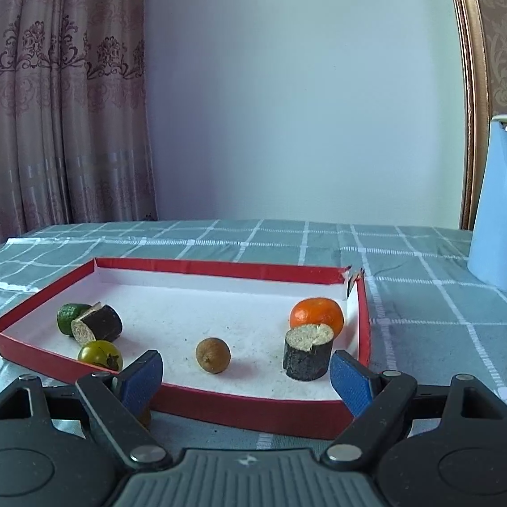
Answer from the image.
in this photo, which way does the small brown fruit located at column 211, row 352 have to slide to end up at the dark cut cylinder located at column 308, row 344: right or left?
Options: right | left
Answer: right
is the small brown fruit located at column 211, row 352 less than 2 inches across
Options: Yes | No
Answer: Yes
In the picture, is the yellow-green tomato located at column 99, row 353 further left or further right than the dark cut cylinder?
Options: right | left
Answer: left
